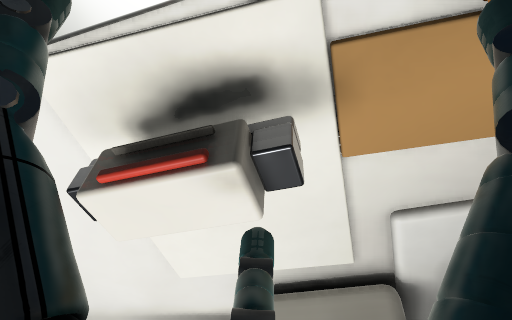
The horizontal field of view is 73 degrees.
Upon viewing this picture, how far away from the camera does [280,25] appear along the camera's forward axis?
0.262m

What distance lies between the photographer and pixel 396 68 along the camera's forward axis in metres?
0.278

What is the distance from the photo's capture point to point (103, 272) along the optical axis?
0.540 metres

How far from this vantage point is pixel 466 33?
0.256 meters

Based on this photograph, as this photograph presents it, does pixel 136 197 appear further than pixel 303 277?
No

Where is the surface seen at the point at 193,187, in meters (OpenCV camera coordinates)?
(-0.040, 0.017, 0.217)

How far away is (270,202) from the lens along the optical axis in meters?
0.396

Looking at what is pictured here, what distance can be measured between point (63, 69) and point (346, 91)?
0.803 ft

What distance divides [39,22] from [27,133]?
3.5cm

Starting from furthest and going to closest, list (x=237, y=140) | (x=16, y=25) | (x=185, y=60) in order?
1. (x=185, y=60)
2. (x=237, y=140)
3. (x=16, y=25)

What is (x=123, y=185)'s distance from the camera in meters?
0.223

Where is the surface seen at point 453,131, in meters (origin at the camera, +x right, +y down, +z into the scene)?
(0.181, -0.026, 0.315)

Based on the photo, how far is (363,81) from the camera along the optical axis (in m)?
0.287

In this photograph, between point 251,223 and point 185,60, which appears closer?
point 185,60

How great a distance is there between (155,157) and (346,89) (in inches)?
6.58

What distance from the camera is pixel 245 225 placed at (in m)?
0.427

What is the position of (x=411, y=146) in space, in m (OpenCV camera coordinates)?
(0.149, -0.013, 0.329)

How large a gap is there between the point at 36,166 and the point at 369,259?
1.564 ft

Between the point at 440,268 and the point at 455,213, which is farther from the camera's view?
the point at 440,268

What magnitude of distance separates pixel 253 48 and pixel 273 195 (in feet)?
0.568

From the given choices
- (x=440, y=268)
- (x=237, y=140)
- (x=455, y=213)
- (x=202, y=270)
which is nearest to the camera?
(x=237, y=140)

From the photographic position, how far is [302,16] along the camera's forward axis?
0.842 feet

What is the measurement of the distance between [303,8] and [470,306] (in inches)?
9.54
